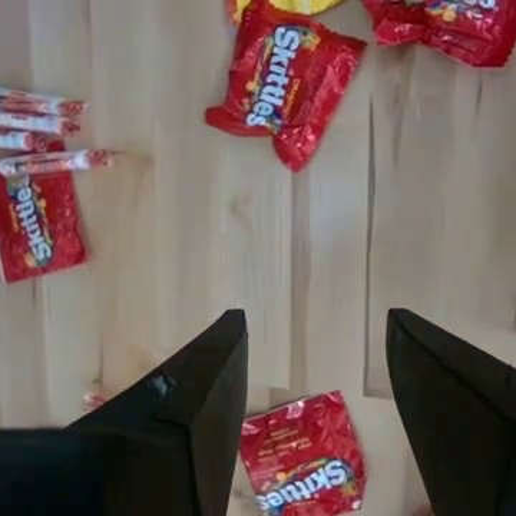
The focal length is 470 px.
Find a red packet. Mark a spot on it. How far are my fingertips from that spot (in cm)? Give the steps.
Where the fingertips would meet: pixel (329, 335), depth ≈ 10.9 cm
Red packet: pixel (301, 452), depth ≈ 27.7 cm
Forward = object depth − fingertip depth = 27.7 − 10.9 = 16.8 cm
Right of the fingertips ≈ 0.0 cm
Down from the fingertips ≈ 9.8 cm
Total distance = √(forward² + right² + down²) = √(16.8² + 0.0² + 9.8²) = 19.4 cm
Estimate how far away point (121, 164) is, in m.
0.296
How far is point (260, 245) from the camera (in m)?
0.278
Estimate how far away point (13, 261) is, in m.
0.319
